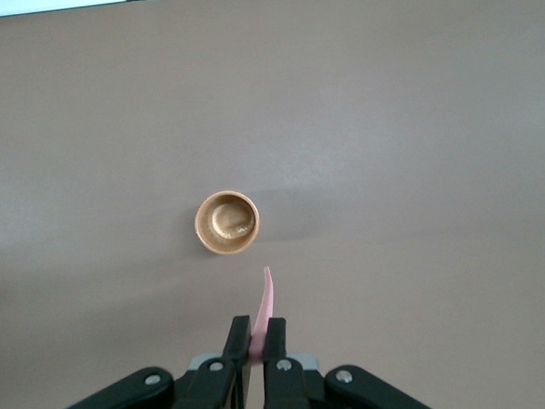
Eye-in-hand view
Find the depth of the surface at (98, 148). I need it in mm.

The depth is 570 millimeters.

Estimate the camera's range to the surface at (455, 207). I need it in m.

It's about 0.585 meters away.

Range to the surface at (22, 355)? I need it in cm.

57.5 centimeters from the camera.

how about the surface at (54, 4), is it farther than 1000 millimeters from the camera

Nope

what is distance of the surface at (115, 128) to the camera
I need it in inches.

22.4 inches from the camera.

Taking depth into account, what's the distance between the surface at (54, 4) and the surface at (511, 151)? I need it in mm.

It's about 766 millimeters.

